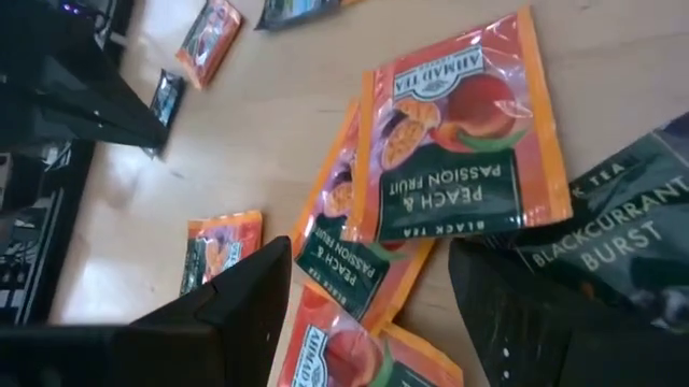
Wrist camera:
- the orange-edged sachet located at (x=460, y=171) width across: 63 millimetres
